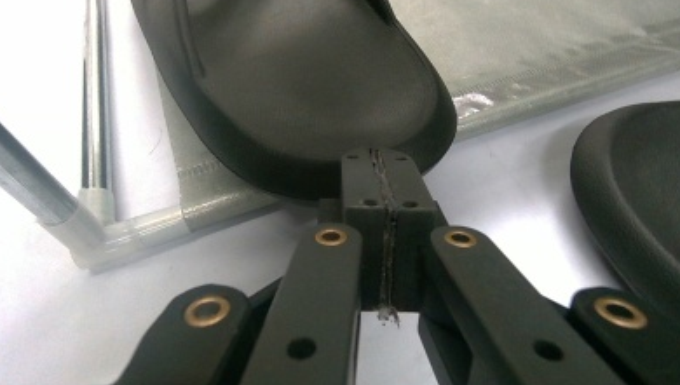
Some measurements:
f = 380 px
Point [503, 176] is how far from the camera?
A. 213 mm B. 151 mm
B
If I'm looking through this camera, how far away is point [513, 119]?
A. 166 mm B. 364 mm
A
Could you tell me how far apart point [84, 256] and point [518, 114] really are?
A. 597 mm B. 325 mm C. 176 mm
C
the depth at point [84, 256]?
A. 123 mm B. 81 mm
A
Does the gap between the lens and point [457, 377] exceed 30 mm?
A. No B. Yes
B
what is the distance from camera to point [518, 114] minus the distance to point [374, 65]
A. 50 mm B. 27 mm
B
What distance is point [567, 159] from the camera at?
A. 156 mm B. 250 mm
A
